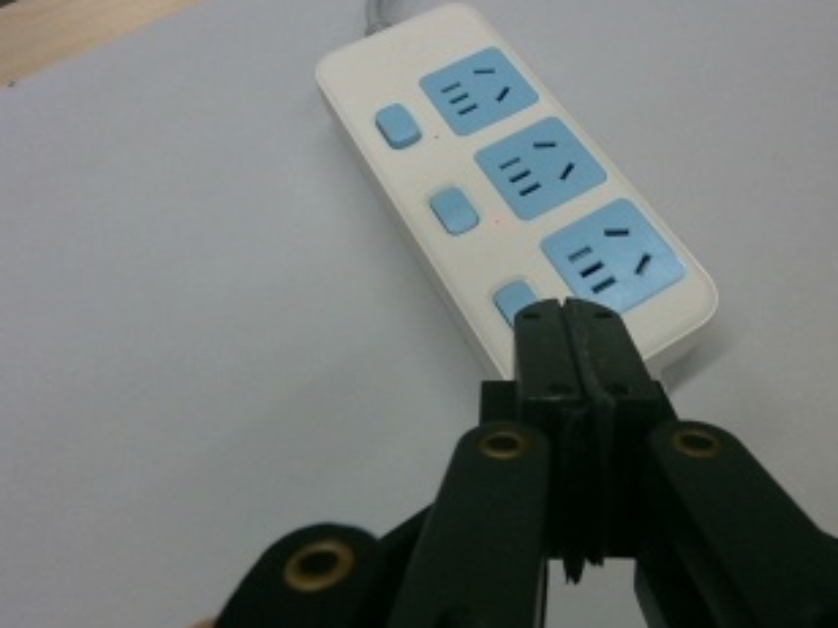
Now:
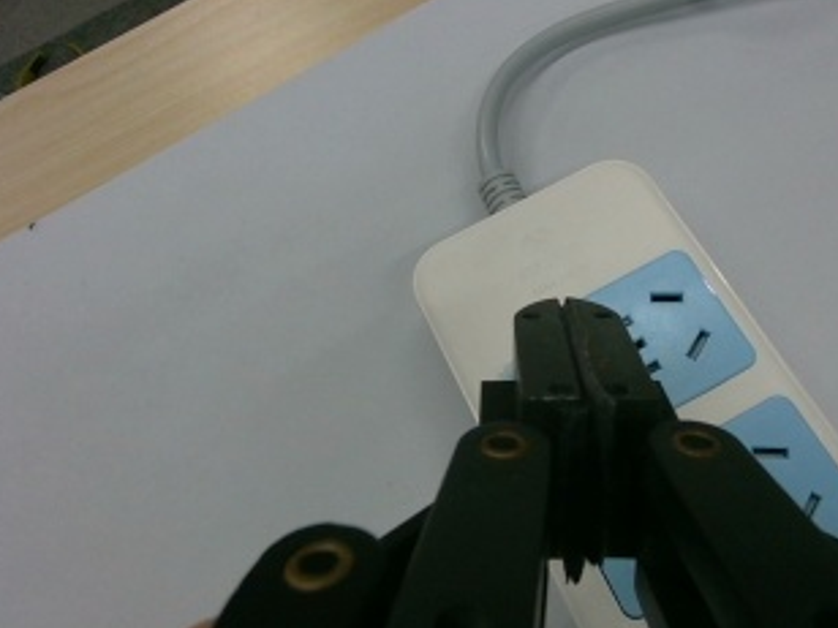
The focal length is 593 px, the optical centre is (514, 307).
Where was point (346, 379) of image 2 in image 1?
[268, 166]
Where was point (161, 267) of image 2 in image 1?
[123, 107]
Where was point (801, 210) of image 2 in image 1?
[593, 57]
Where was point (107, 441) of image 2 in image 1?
[77, 216]
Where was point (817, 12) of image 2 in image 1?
out of view
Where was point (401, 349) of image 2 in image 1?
[310, 146]
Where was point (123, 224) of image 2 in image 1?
[91, 81]
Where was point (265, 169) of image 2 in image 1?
[207, 44]
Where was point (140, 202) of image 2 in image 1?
[105, 67]
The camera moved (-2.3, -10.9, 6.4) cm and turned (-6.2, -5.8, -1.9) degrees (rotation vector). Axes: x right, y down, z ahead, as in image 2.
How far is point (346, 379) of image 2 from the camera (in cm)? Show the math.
In image 1: (268, 166)
Lens distortion: small
Without the rotation = (268, 166) rotated by (6.2, 5.8, 1.9) degrees = (335, 95)
Parallax in y = 95 − 379 = -284 px
Pixels from centre = 95 − 307 = -212 px
Depth = (focal length × move down − pixels from centre × move ahead) ÷ parallax = (593 × (-10.9) − (-212) × 6.4) ÷ (-284) = (-6463.7 − (-1356.8)) ÷ (-284) = -5106.9 ÷ (-284) = 18.0 cm
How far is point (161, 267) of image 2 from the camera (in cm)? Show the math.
In image 1: (123, 107)
Lens distortion: small
Without the rotation = (123, 107) rotated by (6.2, 5.8, 1.9) degrees = (197, 35)
Parallax in y = 35 − 267 = -232 px
Pixels from centre = 35 − 307 = -272 px
Depth = (focal length × move down − pixels from centre × move ahead) ÷ parallax = (593 × (-10.9) − (-272) × 6.4) ÷ (-232) = (-6463.7 − (-1740.8)) ÷ (-232) = -4722.9 ÷ (-232) = 20.4 cm
